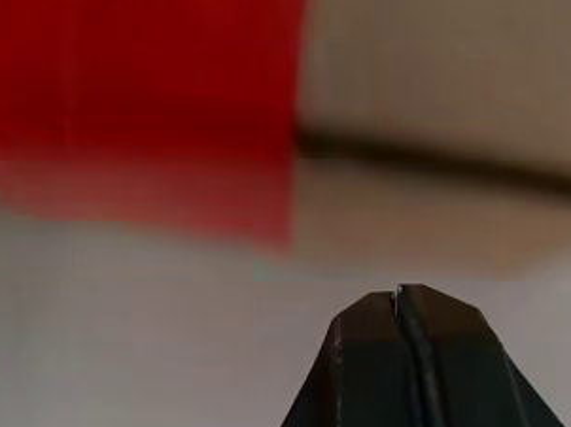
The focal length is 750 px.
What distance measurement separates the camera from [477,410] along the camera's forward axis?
63 mm

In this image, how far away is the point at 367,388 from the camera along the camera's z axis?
0.219 feet

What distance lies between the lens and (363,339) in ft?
0.236

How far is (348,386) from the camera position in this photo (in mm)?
67

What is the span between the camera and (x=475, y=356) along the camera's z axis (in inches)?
2.66

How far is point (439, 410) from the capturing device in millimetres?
63

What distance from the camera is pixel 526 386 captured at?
0.221 feet

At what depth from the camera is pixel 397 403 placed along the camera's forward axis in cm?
6.6

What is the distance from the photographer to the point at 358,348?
7.1cm
